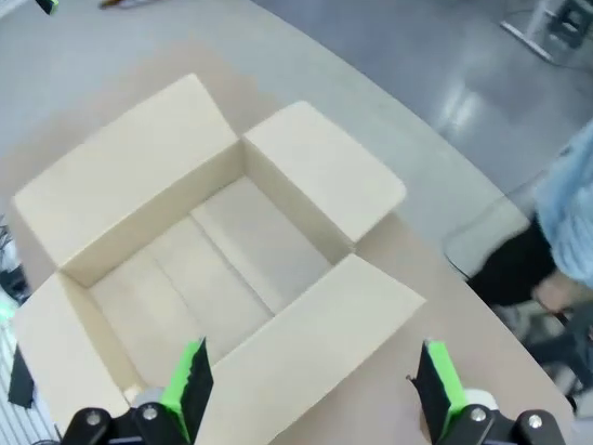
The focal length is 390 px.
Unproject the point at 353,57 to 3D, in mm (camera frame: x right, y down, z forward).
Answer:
(313, -898, 2016)

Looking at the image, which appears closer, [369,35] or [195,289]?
[195,289]

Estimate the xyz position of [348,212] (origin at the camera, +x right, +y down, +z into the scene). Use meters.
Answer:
(0.070, -0.013, 0.521)

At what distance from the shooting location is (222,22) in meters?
2.248

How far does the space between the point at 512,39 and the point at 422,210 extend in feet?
4.978

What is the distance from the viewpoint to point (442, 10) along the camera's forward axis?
7.357 feet

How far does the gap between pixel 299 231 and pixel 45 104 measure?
196.5 centimetres

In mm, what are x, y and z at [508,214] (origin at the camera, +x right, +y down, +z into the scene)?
(922, -42, 1553)

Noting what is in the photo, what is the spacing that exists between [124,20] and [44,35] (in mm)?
746

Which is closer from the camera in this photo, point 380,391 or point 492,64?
point 380,391

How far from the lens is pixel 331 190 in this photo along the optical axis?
21.22 inches

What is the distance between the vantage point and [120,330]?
573mm

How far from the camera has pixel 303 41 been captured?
6.891 ft

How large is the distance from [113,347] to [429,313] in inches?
18.54

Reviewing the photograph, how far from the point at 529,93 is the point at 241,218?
1.988m

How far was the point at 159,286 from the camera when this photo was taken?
0.602 m

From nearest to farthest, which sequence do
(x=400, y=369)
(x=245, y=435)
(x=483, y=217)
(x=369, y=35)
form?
(x=245, y=435)
(x=400, y=369)
(x=483, y=217)
(x=369, y=35)

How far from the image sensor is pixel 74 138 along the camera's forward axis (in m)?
0.781

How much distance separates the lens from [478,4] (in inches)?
89.98

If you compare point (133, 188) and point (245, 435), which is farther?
point (133, 188)

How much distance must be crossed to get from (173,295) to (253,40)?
1.934 meters

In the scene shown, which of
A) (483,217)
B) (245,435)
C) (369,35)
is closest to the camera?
(245,435)

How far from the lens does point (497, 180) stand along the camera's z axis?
1637 millimetres
